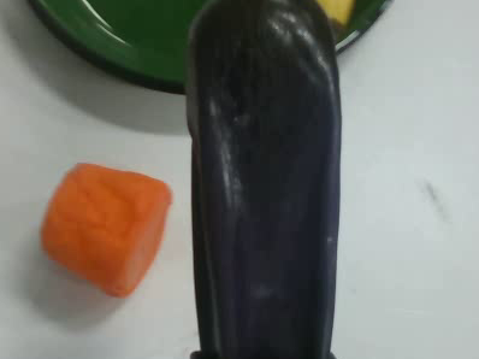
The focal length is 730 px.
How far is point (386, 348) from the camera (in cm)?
37.0
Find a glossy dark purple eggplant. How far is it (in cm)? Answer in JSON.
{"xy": [262, 82], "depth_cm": 14.4}
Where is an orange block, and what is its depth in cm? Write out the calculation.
Position in the image: (105, 217)
Edges: (81, 276), (127, 173)
Size in pixels = √((127 - 81)² + (276 - 173)²) = 113 px
Real size ≈ 5.2 cm
Distance from the camera = focal length · real size / size in pixels = 730 · 5.2 / 113 = 33.6 cm
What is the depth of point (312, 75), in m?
0.143
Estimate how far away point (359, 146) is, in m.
0.396
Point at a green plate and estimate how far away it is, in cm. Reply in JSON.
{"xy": [126, 19], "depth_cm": 40.3}
